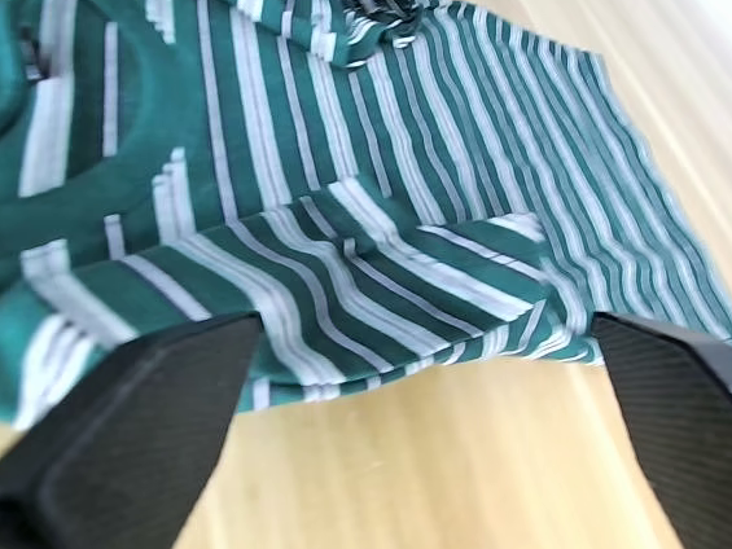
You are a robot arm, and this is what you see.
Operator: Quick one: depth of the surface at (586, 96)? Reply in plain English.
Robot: The distance from the camera to the surface at (586, 96) is 364 mm.
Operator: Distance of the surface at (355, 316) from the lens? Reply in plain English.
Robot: Seen from the camera, the surface at (355, 316) lies at a depth of 168 mm.
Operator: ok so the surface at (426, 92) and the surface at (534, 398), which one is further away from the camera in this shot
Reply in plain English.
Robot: Of the surface at (426, 92) and the surface at (534, 398), the one farther from the camera is the surface at (426, 92).
